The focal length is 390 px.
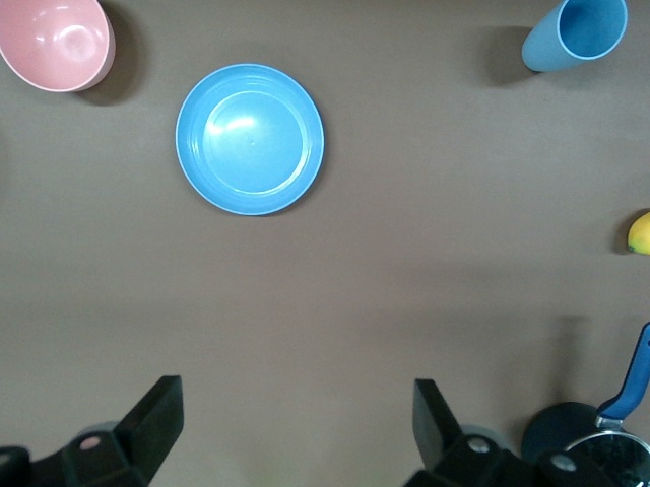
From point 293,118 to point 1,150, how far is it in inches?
16.20

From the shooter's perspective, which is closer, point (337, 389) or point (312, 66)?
point (312, 66)

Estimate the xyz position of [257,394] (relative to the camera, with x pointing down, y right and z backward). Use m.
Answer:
(0.235, -0.110, -0.617)

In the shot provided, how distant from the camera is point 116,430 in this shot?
0.374 ft

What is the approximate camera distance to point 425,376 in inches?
24.30

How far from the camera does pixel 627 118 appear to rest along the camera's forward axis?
0.554m

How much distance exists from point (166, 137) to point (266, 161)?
145mm

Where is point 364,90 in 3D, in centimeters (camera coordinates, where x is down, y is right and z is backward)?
(-21.3, 5.0, -54.1)

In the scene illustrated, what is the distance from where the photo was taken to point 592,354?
616 mm

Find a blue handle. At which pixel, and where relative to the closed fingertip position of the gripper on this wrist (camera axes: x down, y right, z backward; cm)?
(632, 388), offset (13.0, 41.4, -35.1)

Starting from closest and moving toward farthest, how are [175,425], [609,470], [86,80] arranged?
[175,425] < [86,80] < [609,470]

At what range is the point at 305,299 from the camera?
59.1cm

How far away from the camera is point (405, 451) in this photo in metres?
0.640

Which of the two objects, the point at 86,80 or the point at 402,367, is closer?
the point at 86,80

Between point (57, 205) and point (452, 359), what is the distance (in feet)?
2.074

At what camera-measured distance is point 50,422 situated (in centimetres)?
62.0

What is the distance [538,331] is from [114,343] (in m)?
0.656

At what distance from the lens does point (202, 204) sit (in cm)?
56.4
